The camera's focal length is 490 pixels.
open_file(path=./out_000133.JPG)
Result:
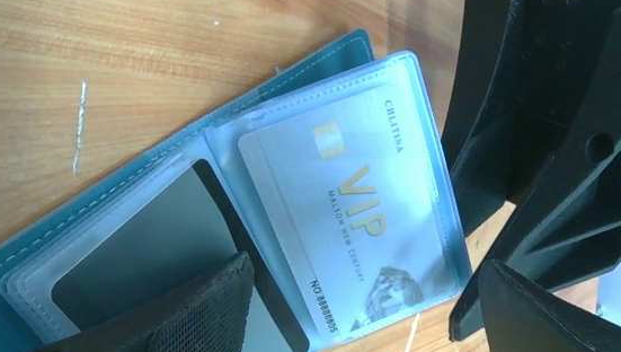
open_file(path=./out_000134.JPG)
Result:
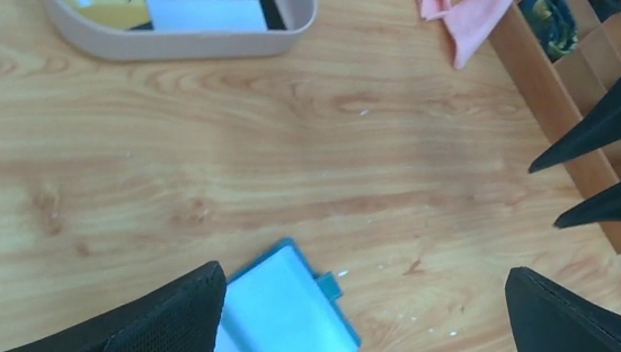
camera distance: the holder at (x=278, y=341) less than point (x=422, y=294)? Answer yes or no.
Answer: yes
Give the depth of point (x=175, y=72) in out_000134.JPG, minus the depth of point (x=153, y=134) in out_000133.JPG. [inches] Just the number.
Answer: 9.4
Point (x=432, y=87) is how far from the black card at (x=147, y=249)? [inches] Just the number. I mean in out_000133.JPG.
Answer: 7.1
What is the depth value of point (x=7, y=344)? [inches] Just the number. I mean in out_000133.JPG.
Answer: 4.4
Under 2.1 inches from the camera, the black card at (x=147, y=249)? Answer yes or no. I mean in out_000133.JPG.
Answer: no
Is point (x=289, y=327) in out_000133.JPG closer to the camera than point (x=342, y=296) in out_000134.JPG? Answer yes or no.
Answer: yes
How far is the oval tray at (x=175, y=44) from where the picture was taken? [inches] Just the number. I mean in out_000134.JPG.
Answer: 13.9
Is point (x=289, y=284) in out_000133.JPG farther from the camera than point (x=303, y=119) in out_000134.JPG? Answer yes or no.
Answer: no
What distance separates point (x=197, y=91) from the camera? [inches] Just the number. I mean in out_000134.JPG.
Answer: 15.1
